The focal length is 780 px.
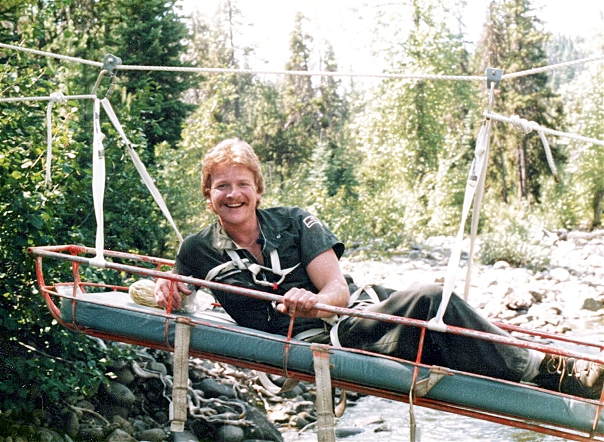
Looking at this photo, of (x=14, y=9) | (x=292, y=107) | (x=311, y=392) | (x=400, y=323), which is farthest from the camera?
(x=292, y=107)

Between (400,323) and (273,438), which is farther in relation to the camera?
(273,438)

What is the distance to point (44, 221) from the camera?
200 inches

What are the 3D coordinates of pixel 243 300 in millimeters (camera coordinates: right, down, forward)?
(-292, 394, 3869)

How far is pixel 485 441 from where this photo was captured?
23.9ft

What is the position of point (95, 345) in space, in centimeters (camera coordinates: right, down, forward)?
(-154, 93, 584)

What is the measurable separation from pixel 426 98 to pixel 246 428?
15566 millimetres

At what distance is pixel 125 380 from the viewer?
6.88 meters

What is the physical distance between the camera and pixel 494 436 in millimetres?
7371

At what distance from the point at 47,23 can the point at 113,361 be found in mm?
5937

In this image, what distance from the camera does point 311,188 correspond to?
14.6 m

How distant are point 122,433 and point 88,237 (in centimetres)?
156

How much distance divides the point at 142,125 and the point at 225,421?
3.17 meters

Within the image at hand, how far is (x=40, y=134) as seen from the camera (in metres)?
5.84

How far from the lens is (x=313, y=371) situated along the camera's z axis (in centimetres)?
347

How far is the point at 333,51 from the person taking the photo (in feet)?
93.3

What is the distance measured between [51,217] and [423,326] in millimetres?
2989

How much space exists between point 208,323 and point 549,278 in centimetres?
1201

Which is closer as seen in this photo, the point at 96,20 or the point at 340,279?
the point at 340,279

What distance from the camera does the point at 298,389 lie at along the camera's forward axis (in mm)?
8297

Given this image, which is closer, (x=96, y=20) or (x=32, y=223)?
(x=32, y=223)

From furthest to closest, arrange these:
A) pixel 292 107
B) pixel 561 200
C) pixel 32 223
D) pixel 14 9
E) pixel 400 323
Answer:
pixel 292 107 → pixel 561 200 → pixel 14 9 → pixel 32 223 → pixel 400 323

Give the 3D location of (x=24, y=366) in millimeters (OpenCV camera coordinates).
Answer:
(-1838, 966, 5168)
